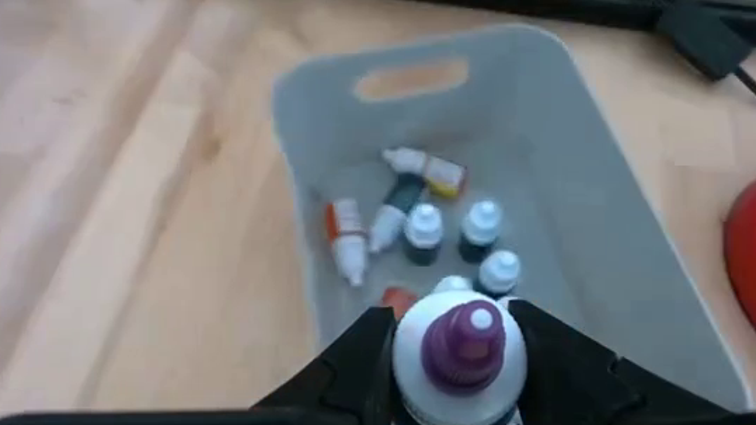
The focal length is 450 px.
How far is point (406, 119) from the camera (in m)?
0.235
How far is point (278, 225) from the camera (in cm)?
25.6
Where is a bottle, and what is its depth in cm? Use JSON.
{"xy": [341, 212], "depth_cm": 24.4}
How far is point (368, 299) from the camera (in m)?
0.235
